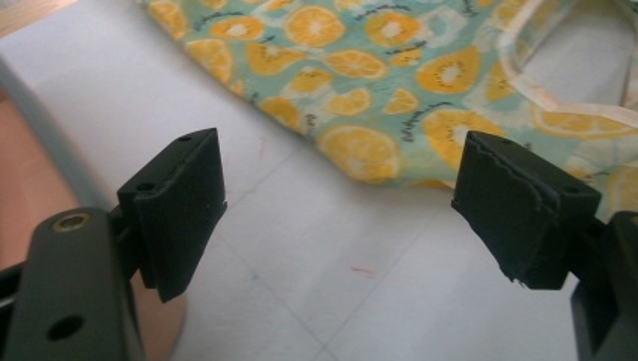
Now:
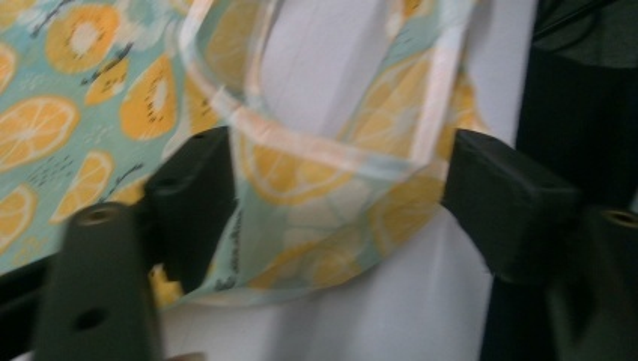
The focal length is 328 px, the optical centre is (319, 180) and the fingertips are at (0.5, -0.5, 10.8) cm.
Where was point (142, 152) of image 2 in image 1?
[440, 98]
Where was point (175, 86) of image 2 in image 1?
[479, 68]
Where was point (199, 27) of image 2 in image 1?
[515, 38]
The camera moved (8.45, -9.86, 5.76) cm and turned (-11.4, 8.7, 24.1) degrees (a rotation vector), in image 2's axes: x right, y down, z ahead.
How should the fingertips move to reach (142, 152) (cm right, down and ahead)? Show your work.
In image 1: (440, 98)
Lens distortion: small
With the camera's turn undone = (440, 98) rotated by (11.4, -8.7, -24.1) degrees = (336, -5)
Disparity in x = 336 − 142 = 194 px
Pixels from centre = 336 − 319 = 17 px
Depth = (focal length × move right − pixels from centre × move ahead) / disparity = (328 × 8.45 − 17 × 5.76) / 194 = (2771.6 − 97.92) / 194 = 2673.68 / 194 = 13.8 cm
Right of the camera = (x − centre x) × depth / focal length = (142 − 319) × 13.8 / 328 = -7.4 cm
Down from the camera = (y − centre y) × depth / focal length = (152 − 180) × 13.8 / 328 = -1.2 cm
From the fingertips = (right, down, depth) − fingertips = (-7.4, -1.2, 13.8) − (0.5, -0.5, 10.8) = (-7.9, -0.7, 3.0) cm
Between the fingers? no
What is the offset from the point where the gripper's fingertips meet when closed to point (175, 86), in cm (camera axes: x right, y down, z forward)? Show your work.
In image 1: (479, 68)
Lens distortion: small
With the camera's turn undone = (479, 68) rotated by (11.4, -8.7, -24.1) degrees = (361, -52)
Disparity in x = 361 − 175 = 186 px
Pixels from centre = 361 − 319 = 42 px
Depth = (focal length × move right − pixels from centre × move ahead) / disparity = (328 × 8.45 − 42 × 5.76) / 186 = (2771.6 − 241.92) / 186 = 2529.68 / 186 = 13.6 cm
Right of the camera = (x − centre x) × depth / focal length = (175 − 319) × 13.6 / 328 = -6.0 cm
Down from the camera = (y − centre y) × depth / focal length = (86 − 180) × 13.6 / 328 = -3.9 cm
From the fingertips = (right, down, depth) − fingertips = (-6.0, -3.9, 13.6) − (0.5, -0.5, 10.8) = (-6.5, -3.4, 2.8) cm
Between the fingers? no
